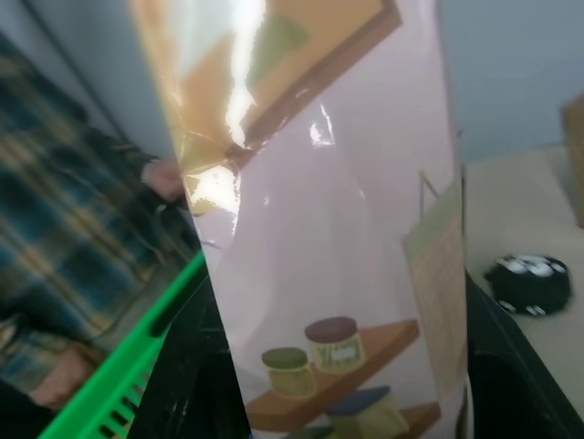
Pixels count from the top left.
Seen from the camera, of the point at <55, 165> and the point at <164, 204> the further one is the point at <164, 204>.
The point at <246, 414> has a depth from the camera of 6.2 centimetres.
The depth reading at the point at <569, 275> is 30.7 centimetres.
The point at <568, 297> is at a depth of 30.2 centimetres.
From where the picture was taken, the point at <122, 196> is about 59.3 centimetres away.
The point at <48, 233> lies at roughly 47.5 centimetres from the camera.
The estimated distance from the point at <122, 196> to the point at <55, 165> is 10.5 centimetres.
